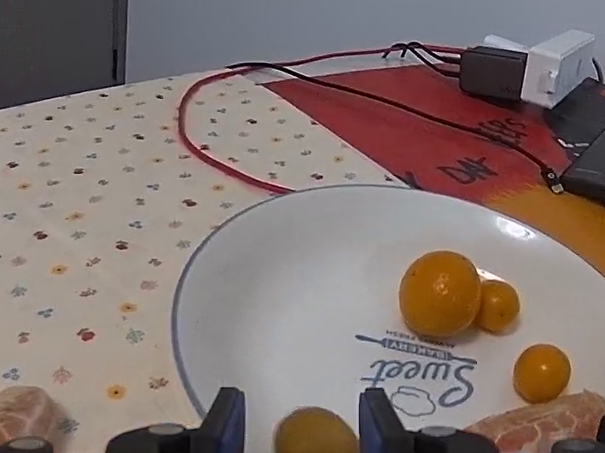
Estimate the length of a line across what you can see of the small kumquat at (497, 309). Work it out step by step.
Physical size: about 2.5 cm
Edge pixels: (494, 333), (502, 281)
Size in the image = sqrt((502 - 494)^2 + (333 - 281)^2) = 53 px
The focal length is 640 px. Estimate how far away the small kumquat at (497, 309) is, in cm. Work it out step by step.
Depth = focal length * physical size / size in the image = 640 * 2.5 / 53 = 30.2 cm
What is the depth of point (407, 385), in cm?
26.0
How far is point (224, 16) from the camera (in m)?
1.394
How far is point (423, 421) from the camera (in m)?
0.244
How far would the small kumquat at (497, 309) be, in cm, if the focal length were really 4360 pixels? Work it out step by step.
Depth = focal length * physical size / size in the image = 4360 * 2.5 / 53 = 205.7 cm
